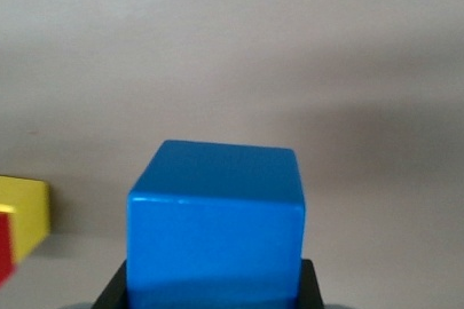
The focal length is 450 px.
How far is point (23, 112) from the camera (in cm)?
35.1
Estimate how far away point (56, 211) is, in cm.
37.3
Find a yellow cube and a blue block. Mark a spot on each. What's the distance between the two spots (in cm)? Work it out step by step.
Yellow cube: pixel (21, 198), depth ~ 33.3 cm
Blue block: pixel (217, 212), depth ~ 12.6 cm
Gap across the image ~ 16.6 cm
Depth gap = 33.3 - 12.6 = 20.7 cm
Straight-line distance = sqrt(gap across the image**2 + depth gap**2) = sqrt(16.6**2 + 20.7**2) = 26.5 cm
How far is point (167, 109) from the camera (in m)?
0.341
